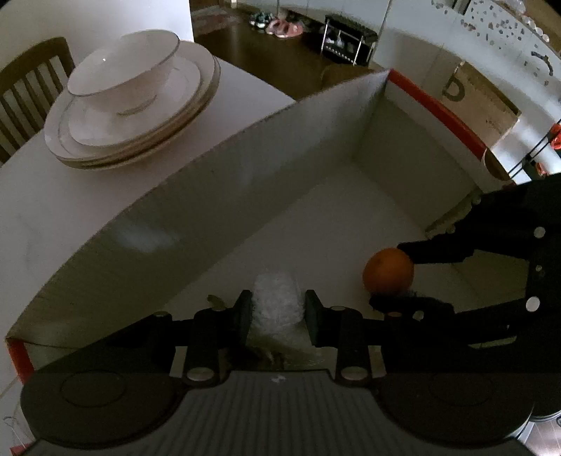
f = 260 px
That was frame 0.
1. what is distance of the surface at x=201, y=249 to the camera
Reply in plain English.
The distance between the lens and the surface at x=201, y=249 is 0.158m.
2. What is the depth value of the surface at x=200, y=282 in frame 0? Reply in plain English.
The estimated depth of the surface at x=200, y=282 in frame 0 from the camera is 0.186m.
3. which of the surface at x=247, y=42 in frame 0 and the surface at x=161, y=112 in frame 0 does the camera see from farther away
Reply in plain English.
Between the surface at x=161, y=112 in frame 0 and the surface at x=247, y=42 in frame 0, the one that lies farther from the camera is the surface at x=247, y=42 in frame 0.
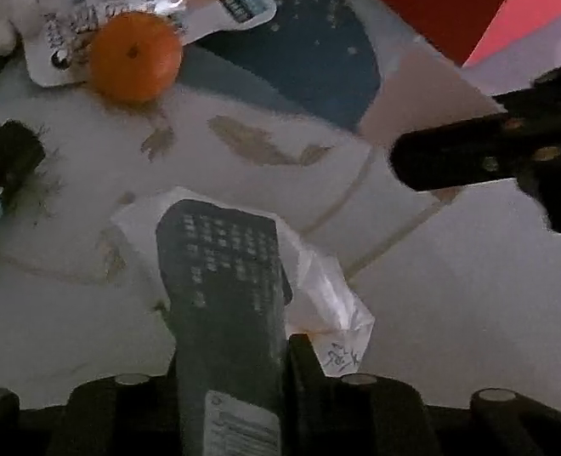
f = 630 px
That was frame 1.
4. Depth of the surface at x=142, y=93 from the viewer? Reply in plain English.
From the viewpoint of this photo, the surface at x=142, y=93 is 0.243m away.
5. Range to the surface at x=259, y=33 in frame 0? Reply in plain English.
The surface at x=259, y=33 in frame 0 has a depth from the camera of 1.713m.
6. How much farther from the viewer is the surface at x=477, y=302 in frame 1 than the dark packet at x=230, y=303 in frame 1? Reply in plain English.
The depth offset of the surface at x=477, y=302 in frame 1 relative to the dark packet at x=230, y=303 in frame 1 is 0.134m.
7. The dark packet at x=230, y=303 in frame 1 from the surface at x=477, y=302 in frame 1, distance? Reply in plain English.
The segment joining the dark packet at x=230, y=303 in frame 1 and the surface at x=477, y=302 in frame 1 has a length of 0.162m.
